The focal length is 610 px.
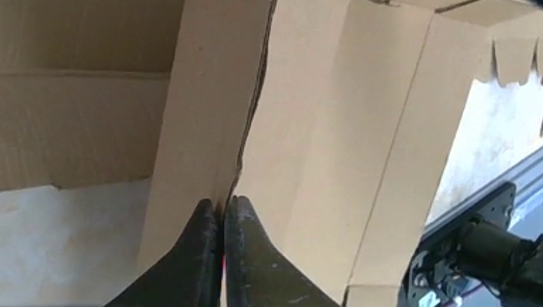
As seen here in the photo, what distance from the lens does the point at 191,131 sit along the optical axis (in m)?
0.17

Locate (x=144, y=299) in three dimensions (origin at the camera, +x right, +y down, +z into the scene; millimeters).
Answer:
(-18, 20, 85)

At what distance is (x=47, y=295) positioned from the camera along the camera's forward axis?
0.35 metres

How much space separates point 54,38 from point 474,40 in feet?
1.14

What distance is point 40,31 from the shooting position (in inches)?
11.05

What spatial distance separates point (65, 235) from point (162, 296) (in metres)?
0.27

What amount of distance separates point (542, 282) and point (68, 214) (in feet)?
1.49

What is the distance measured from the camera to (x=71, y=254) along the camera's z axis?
0.35 meters

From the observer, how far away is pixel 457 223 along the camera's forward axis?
678 millimetres

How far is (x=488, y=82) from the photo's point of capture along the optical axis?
62.0 centimetres

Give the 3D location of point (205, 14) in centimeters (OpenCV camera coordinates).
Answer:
(-1.8, -3.8, 16.6)

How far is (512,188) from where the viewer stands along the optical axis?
2.422 ft

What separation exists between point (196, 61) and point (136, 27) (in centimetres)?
16.2

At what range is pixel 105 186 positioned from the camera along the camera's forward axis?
1.124 feet

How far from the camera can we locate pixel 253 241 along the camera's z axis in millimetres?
112

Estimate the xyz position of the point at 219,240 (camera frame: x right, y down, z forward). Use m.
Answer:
(-0.011, 0.017, 0.122)
